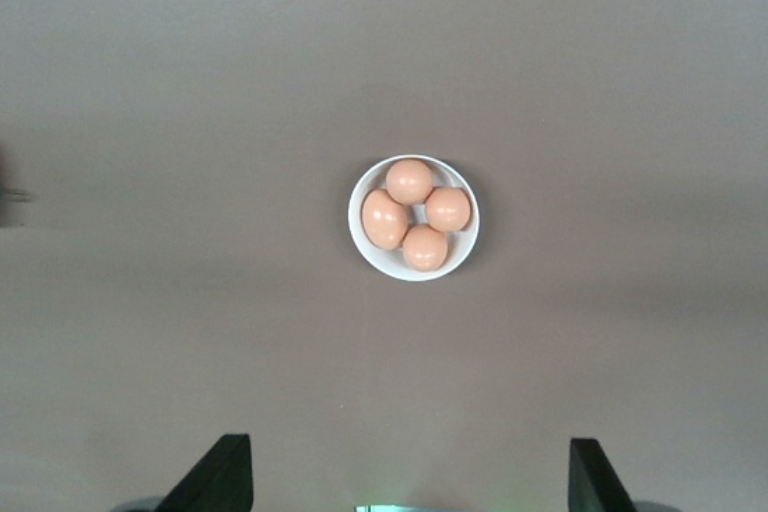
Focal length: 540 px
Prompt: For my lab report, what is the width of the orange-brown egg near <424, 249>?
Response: 1.6 in

